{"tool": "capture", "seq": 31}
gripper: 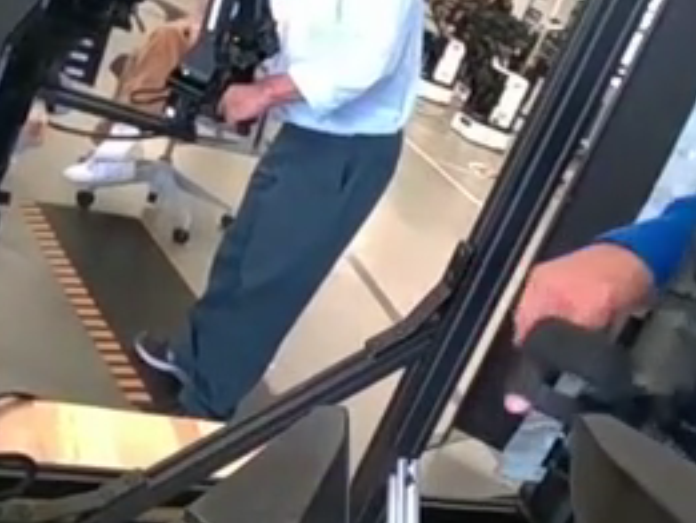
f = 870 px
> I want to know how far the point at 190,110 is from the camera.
About 1.96 m
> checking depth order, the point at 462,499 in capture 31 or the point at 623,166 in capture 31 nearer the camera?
The point at 462,499 in capture 31
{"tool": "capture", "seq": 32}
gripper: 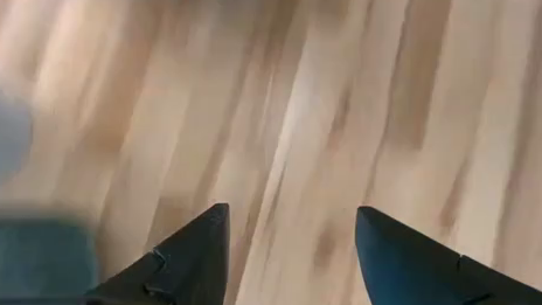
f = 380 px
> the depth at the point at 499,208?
About 0.37 m
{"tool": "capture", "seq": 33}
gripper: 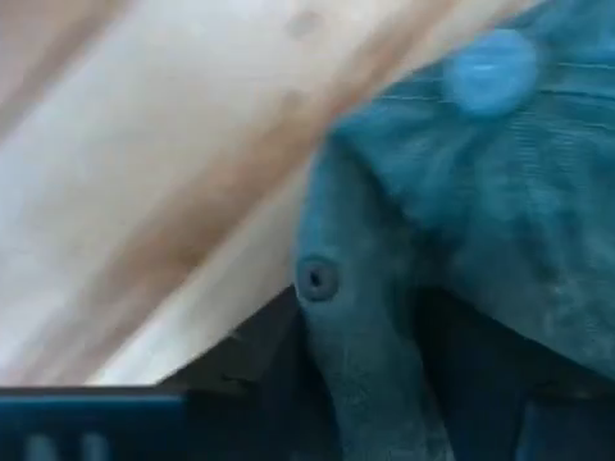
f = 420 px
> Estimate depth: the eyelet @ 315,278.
About 0.08 m
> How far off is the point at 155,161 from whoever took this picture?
About 0.09 m
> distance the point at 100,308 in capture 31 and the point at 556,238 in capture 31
About 1.56 m
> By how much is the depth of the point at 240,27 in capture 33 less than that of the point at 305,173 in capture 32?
0.28 m
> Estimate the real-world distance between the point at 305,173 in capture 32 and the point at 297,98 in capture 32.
About 0.07 m
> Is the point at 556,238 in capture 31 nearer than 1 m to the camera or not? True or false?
False
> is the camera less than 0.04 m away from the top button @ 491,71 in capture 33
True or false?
False
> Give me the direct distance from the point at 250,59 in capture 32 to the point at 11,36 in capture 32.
About 0.23 m
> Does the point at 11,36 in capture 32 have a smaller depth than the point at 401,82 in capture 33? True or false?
False
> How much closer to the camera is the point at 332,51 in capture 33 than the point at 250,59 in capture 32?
0.29 m
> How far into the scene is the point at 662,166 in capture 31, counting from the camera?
About 2.58 m
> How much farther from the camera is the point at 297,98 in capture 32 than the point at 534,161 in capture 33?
0.28 m
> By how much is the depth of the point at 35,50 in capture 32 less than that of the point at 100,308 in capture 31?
2.67 m
